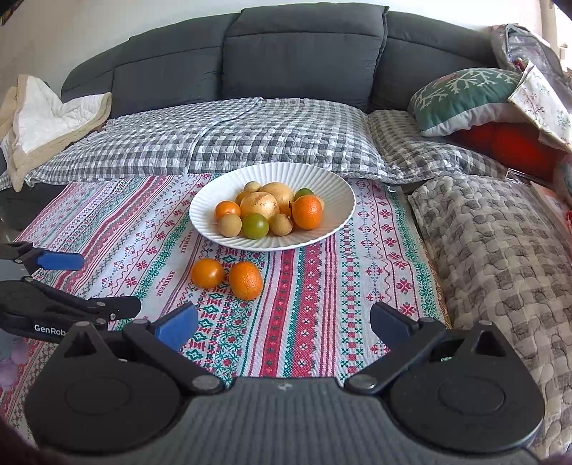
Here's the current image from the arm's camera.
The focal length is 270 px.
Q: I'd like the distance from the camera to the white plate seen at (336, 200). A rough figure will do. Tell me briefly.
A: Roughly 34 cm.
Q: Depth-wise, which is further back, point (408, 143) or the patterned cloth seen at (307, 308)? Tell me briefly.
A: I think point (408, 143).
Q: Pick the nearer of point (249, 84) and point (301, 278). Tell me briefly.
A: Point (301, 278) is closer to the camera.
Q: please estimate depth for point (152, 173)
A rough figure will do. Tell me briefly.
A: Roughly 49 cm.
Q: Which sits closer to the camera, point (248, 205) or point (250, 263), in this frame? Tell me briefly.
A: Point (250, 263) is nearer the lens.
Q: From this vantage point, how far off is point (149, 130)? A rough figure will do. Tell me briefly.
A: Depth: 57 cm.
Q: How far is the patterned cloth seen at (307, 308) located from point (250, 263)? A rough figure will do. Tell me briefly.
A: It comes to 7 cm.
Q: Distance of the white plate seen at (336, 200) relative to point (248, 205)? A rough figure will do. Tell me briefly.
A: About 12 cm, straight-line.
